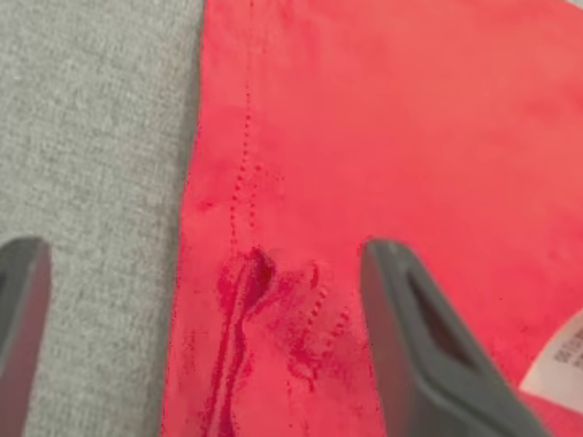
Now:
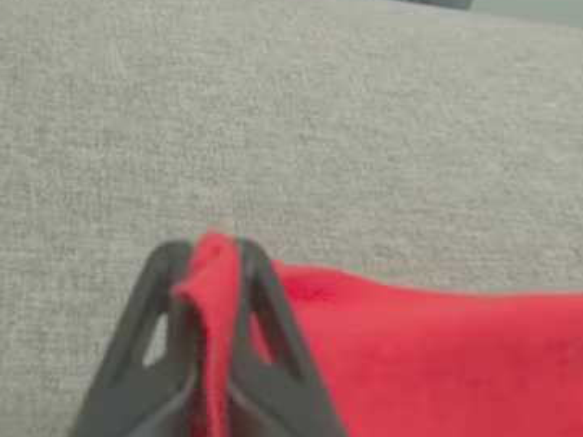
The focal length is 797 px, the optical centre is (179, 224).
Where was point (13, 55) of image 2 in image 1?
out of view
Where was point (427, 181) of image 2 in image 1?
out of view
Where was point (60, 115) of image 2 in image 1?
out of view
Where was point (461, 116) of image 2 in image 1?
out of view
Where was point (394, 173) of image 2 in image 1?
out of view
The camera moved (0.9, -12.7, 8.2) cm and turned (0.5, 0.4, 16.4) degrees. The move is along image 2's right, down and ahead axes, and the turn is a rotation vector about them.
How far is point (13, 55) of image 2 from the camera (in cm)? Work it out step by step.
In image 1: out of view, so can't triangulate
Depth by eye ~ 23.1 cm
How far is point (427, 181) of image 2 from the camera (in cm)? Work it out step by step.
In image 1: out of view, so can't triangulate
Depth by eye ~ 22.4 cm
